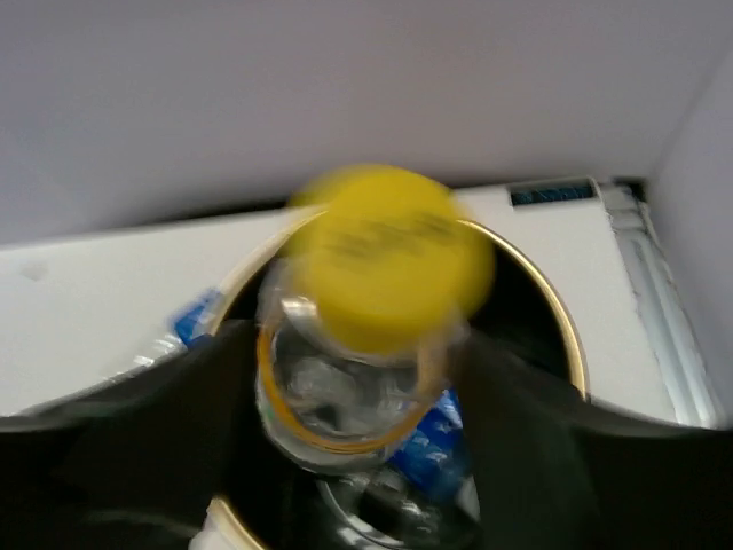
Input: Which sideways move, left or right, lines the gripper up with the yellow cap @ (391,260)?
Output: right
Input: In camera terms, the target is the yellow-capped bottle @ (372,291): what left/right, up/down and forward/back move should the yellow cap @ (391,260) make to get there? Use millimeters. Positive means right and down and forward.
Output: -5, 8, -3
